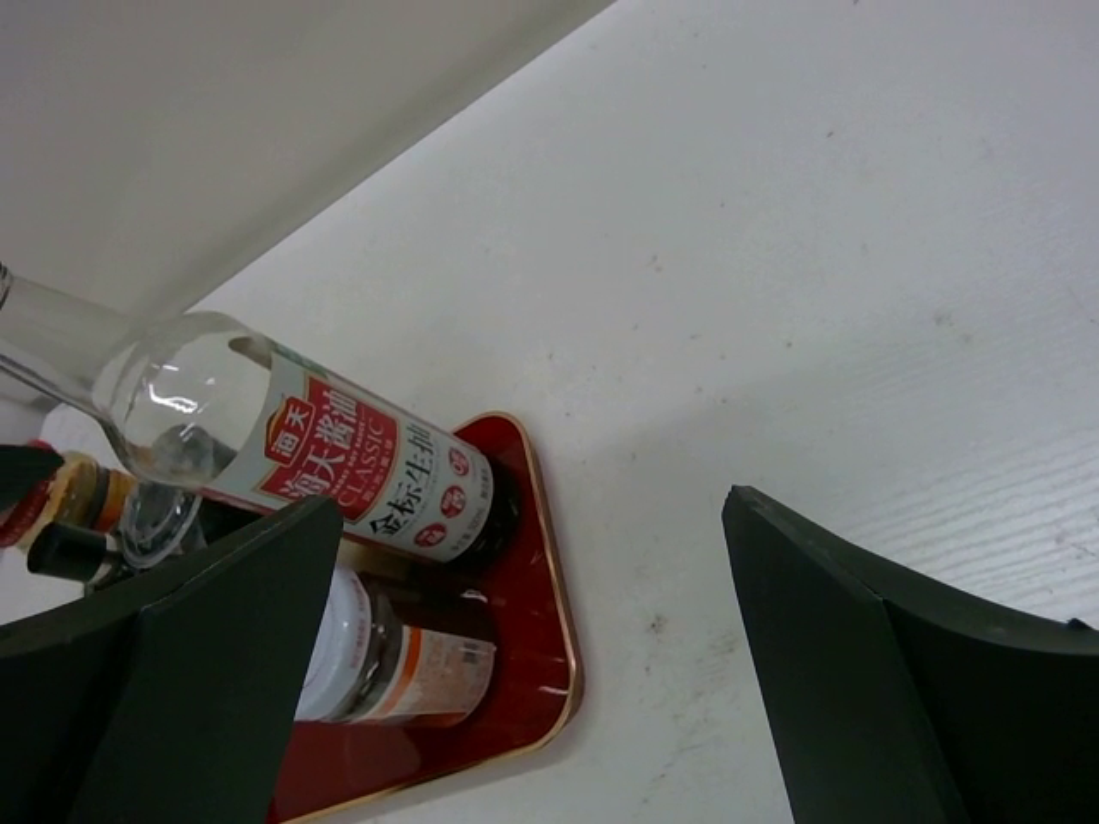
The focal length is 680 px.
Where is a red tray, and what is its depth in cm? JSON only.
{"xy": [337, 768], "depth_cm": 34.8}
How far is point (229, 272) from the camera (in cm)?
69.5
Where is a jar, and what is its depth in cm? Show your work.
Position in the image: (402, 656)
Opposite edges: (387, 724), (416, 589)
Apparent span = √((416 - 387)² + (724 - 589)²) = 138 px
Physical span ≈ 5.5 cm
Distance from the camera = focal length × physical span / apparent span = 680 × 5.5 / 138 = 27.1 cm
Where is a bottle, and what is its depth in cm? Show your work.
Position in the image: (208, 407)
Opposite edges: (227, 501), (274, 341)
Apparent span = √((274 - 227)² + (501 - 341)²) = 167 px
Physical span ≈ 6.0 cm
Distance from the camera = focal length × physical span / apparent span = 680 × 6.0 / 167 = 24.4 cm
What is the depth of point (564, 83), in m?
0.475
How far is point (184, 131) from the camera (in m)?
0.560
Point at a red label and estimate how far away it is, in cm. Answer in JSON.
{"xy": [330, 442], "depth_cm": 25.1}
